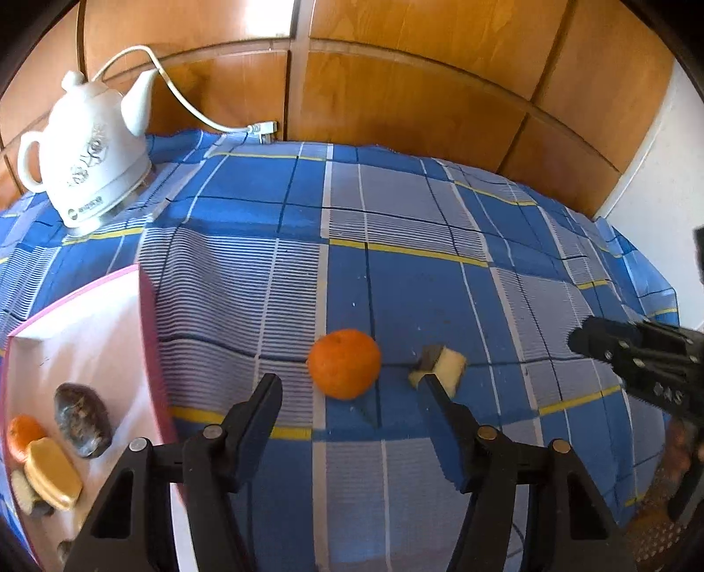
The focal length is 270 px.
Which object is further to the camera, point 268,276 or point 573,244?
point 573,244

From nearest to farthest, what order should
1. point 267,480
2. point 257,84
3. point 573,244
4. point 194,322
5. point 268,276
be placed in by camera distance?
point 267,480 → point 194,322 → point 268,276 → point 257,84 → point 573,244

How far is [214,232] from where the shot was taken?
0.21 metres

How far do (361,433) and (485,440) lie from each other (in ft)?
0.31

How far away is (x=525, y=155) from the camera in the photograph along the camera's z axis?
0.37 m

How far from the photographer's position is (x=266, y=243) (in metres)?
0.22

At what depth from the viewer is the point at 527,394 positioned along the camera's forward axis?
0.593 feet

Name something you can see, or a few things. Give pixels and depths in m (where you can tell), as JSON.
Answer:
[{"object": "white kettle", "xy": [88, 163]}, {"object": "pink-rimmed white tray", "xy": [150, 330], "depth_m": 0.139}, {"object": "orange", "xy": [344, 370], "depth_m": 0.139}, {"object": "plug", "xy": [264, 130], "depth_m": 0.312}, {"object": "dark fruit", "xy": [82, 418]}]

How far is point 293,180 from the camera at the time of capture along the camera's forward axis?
10.77 inches

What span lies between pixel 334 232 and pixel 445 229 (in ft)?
0.40

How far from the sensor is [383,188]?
29.2 cm

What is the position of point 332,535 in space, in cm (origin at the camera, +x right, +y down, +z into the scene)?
(-0.9, 12.8, 11.1)

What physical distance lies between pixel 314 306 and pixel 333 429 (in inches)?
3.46

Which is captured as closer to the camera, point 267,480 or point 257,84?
point 267,480

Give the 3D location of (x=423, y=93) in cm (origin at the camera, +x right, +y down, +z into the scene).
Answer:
(11.0, -31.8, 29.7)

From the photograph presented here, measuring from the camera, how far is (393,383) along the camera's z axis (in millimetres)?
173

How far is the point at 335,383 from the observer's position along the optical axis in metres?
0.14

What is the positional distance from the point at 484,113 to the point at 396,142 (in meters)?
0.16
